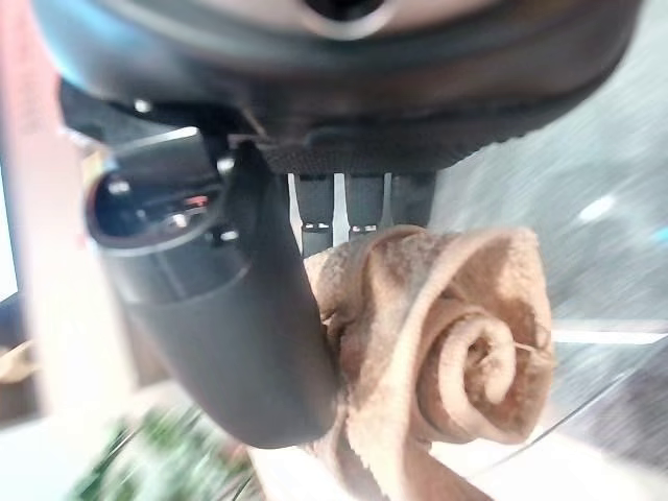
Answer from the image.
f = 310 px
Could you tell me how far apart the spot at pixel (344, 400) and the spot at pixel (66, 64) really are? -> Approximately 3.8 in
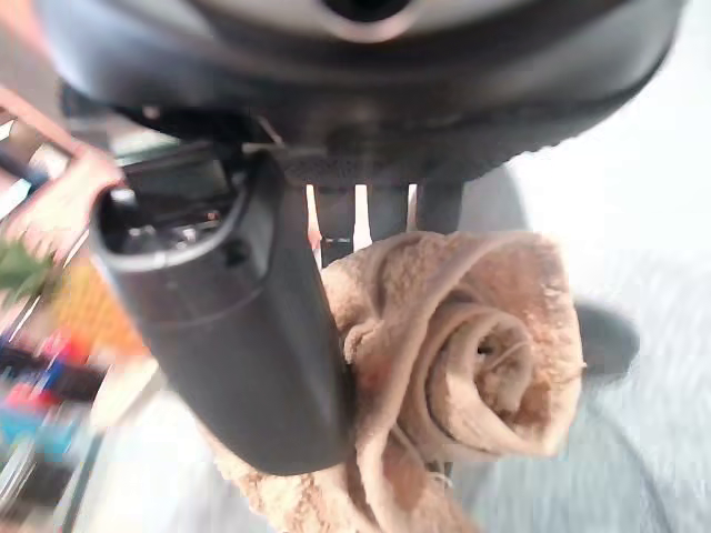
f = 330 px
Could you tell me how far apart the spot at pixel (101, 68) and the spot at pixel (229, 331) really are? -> Approximately 1.8 in
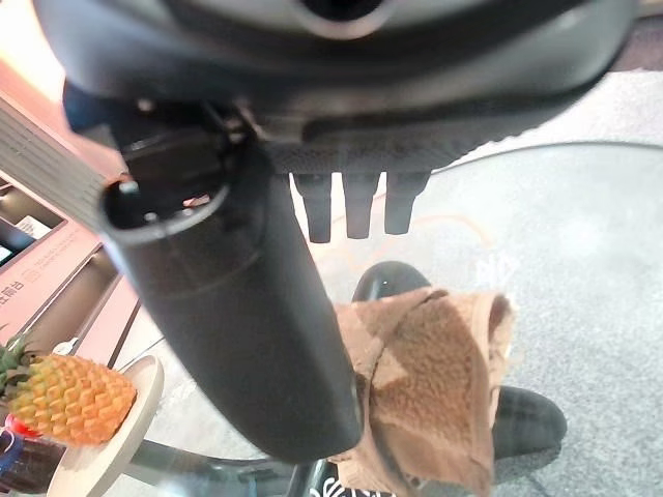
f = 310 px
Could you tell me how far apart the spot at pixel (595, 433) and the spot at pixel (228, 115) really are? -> Approximately 20.7 in
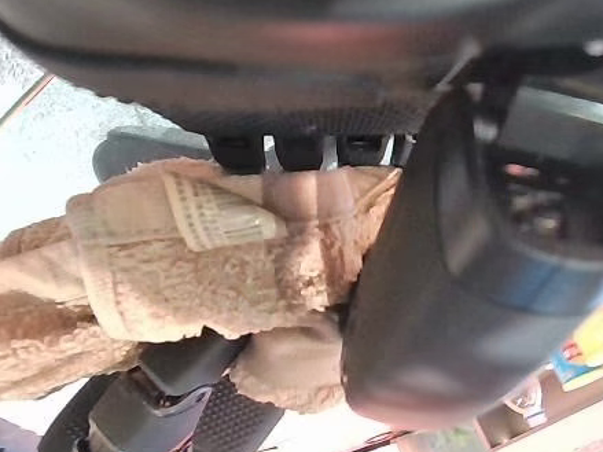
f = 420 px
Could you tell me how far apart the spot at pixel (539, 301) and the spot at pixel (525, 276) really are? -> Approximately 0.2 in
